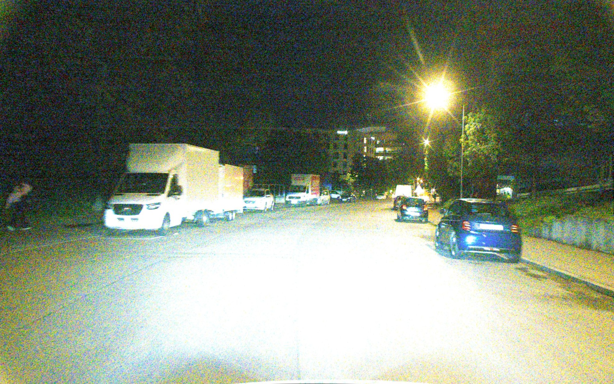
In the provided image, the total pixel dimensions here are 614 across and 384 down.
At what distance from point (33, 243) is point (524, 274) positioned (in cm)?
1294

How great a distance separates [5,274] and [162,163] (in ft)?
30.5

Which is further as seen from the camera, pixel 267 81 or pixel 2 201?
pixel 267 81

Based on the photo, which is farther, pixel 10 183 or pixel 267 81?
pixel 267 81

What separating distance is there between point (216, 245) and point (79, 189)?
11650mm

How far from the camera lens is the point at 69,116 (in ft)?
80.1

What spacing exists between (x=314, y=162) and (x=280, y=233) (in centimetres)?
4030

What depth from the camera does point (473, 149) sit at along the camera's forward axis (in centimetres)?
3573

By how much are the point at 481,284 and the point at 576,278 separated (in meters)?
2.35

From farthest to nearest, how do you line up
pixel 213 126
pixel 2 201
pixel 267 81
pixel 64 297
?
1. pixel 267 81
2. pixel 213 126
3. pixel 2 201
4. pixel 64 297

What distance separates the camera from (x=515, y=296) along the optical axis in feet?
28.0

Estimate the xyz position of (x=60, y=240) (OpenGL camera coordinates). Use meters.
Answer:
(-7.55, -1.48, -15.52)

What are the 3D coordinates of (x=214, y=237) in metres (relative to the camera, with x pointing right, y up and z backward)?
(-3.29, -1.56, -17.48)

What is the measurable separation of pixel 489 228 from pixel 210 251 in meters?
7.12

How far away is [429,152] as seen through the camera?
197 ft

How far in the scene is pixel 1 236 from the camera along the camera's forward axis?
16.2 meters

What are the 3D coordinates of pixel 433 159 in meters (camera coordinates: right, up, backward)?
(13.93, 3.26, -59.46)

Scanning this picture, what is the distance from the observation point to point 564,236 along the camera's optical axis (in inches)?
672

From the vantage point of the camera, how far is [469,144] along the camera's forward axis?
37.4 m

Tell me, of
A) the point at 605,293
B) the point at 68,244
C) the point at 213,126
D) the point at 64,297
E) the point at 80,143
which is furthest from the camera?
the point at 213,126

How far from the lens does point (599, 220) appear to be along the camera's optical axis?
48.2 feet

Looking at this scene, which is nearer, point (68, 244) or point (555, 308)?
point (555, 308)

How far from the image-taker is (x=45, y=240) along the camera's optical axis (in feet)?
51.0
